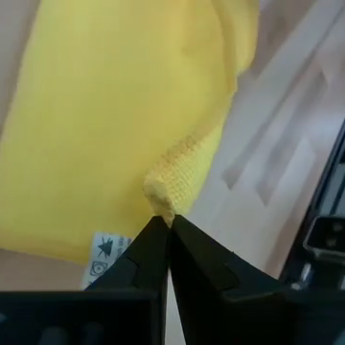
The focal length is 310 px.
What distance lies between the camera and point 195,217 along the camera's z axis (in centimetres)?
22.2

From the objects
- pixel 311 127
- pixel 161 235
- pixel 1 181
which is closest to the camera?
pixel 161 235

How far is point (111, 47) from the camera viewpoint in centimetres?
17.9

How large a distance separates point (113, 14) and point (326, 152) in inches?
11.79

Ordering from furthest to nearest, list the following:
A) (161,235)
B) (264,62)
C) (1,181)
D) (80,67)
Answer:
(264,62), (80,67), (1,181), (161,235)

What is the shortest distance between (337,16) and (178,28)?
13.78 inches

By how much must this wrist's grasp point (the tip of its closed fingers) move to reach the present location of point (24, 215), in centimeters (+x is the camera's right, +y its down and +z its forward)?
(-6.7, 0.0, 3.0)

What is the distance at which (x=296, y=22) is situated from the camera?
0.361m

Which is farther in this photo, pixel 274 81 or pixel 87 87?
pixel 274 81

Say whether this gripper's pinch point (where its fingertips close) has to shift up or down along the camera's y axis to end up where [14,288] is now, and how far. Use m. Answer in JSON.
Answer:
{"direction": "down", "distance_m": 0.033}

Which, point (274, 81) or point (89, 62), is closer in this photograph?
point (89, 62)

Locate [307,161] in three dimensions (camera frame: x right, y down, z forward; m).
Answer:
(0.141, -0.012, 0.346)

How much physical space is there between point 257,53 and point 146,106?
161mm

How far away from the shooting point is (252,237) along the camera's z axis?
0.872 ft

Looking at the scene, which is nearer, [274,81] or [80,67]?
[80,67]

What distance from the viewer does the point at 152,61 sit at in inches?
7.62

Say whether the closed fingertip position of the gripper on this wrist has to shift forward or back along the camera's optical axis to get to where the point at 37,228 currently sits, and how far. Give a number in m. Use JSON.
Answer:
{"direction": "forward", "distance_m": 0.033}

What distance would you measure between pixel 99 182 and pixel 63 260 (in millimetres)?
44

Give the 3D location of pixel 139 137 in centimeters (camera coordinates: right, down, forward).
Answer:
(-2.0, -2.1, 18.3)

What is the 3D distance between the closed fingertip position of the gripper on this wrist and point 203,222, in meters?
0.121

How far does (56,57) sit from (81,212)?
82 millimetres

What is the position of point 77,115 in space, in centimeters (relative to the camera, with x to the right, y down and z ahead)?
(-5.1, -3.1, 16.2)

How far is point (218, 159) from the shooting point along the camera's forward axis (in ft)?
0.805

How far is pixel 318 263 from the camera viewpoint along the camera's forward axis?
0.952 feet

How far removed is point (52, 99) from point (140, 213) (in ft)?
0.256

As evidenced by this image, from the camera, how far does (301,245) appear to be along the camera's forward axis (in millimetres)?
305

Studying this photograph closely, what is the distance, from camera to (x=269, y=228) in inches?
11.22
